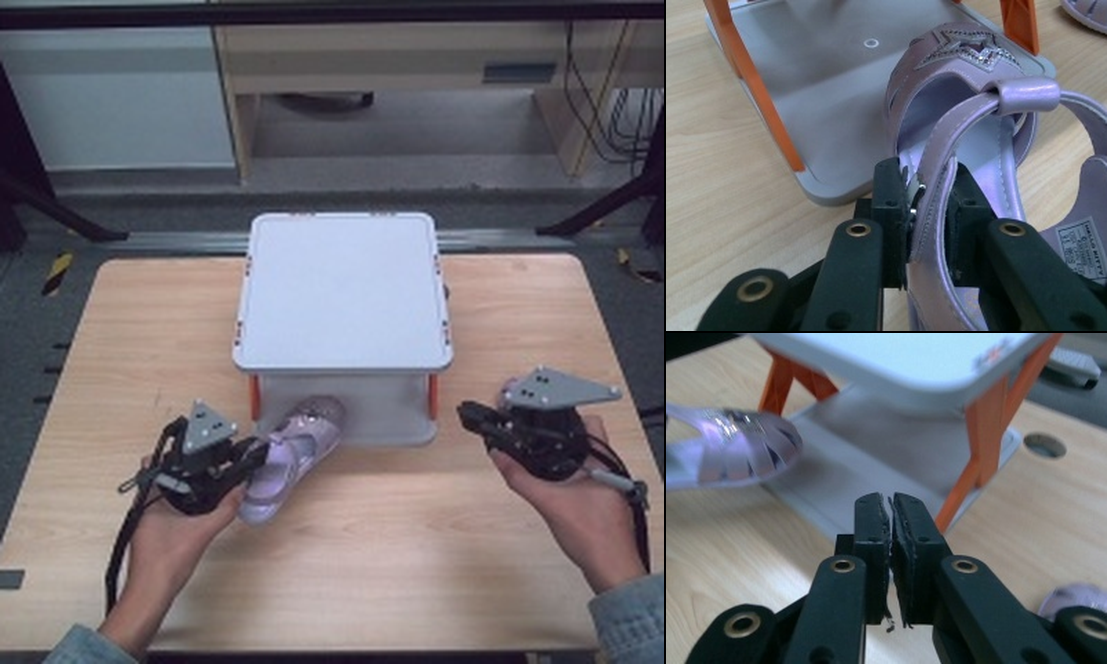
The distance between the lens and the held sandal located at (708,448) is 22.0 cm.
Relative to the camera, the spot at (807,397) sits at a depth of 42.1 cm.
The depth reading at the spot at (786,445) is 25.6 cm.
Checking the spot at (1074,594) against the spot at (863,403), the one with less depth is the spot at (1074,594).
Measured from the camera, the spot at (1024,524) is 29.9 cm away.
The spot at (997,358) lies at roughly 13.9 cm from the camera.
